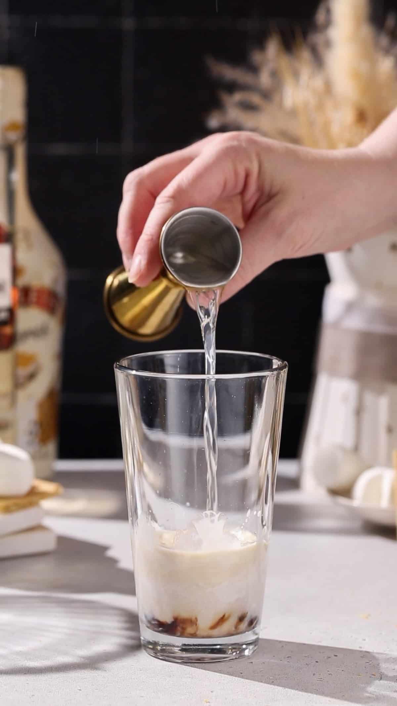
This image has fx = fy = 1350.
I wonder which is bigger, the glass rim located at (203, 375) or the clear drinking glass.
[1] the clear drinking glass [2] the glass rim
1

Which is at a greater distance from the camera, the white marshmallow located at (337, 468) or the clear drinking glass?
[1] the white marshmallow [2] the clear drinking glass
1

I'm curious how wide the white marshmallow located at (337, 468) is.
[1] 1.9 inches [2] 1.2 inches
2

